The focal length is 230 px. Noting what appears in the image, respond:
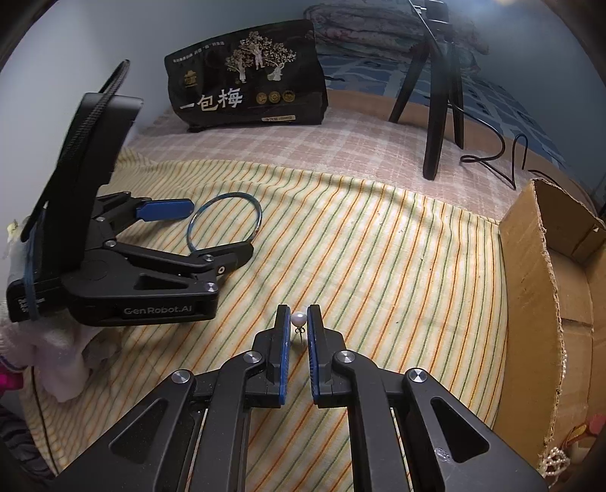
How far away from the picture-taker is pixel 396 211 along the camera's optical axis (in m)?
0.172

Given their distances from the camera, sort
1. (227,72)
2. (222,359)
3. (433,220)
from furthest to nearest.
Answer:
1. (227,72)
2. (433,220)
3. (222,359)

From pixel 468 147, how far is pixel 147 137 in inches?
21.84

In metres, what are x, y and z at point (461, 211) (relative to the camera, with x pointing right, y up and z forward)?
(0.143, 0.035, 0.166)

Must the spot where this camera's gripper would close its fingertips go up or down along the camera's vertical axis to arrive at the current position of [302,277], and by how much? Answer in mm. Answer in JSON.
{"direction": "up", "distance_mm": 20}

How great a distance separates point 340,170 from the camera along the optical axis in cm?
21.2

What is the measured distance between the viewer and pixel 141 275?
91mm

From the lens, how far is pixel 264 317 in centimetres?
14.1

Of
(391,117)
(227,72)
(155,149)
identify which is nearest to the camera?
(227,72)

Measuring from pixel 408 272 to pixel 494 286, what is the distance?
2.93 inches

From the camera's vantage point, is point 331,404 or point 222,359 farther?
point 222,359

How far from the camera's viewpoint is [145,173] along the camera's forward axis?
0.258m

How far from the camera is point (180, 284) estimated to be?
0.104 m

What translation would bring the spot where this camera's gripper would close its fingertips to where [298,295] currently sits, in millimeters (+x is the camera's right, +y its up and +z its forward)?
(-1, 9, 18)

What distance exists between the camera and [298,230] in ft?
0.575

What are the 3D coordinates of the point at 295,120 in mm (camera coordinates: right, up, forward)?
(-3, 174, 276)

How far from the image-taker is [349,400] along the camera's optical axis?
0.066 metres

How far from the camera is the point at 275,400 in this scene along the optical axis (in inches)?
2.58

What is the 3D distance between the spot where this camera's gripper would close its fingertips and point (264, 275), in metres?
0.043

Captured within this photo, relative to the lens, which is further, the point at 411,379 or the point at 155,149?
the point at 155,149

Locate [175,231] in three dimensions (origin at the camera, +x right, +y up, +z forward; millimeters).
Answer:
(-113, 19, 193)

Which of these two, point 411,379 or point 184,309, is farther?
point 184,309

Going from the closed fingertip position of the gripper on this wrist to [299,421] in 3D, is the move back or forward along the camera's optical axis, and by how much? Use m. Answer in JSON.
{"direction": "back", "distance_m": 0.026}

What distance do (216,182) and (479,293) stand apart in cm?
25.3

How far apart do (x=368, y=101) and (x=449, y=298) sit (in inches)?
13.13

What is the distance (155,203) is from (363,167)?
0.196 metres

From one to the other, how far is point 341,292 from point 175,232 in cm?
15.5
